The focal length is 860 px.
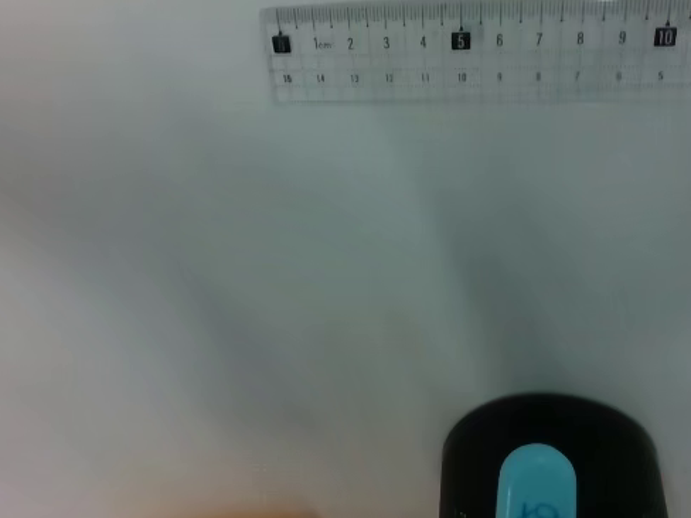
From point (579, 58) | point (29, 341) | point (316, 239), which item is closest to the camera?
point (579, 58)

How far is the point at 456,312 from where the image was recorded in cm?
29.1

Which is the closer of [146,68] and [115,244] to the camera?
[146,68]

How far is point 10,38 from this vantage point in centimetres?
25.0

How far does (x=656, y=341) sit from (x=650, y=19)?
11.3 cm

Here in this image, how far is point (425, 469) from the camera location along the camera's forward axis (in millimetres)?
344

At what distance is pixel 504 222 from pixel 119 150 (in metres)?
0.12

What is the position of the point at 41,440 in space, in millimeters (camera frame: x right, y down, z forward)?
(-130, 78, 368)

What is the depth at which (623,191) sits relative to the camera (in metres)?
0.25

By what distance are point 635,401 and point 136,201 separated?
183 millimetres

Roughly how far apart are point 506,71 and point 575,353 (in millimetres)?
108

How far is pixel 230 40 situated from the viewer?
24.0 centimetres

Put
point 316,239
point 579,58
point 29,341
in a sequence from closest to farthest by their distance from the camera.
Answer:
point 579,58
point 316,239
point 29,341

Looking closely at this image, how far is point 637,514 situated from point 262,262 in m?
0.15

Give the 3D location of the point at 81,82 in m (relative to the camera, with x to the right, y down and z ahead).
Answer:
(-0.079, -0.053, 0.255)

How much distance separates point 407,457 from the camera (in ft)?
1.12

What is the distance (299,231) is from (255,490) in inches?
5.58

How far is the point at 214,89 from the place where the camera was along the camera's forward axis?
0.25 meters

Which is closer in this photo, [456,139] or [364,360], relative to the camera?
[456,139]

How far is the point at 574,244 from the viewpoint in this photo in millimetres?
267

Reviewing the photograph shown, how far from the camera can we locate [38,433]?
1.197 feet

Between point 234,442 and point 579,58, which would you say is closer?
point 579,58

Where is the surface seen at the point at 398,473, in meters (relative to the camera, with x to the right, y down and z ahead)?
(0.021, 0.086, 0.348)
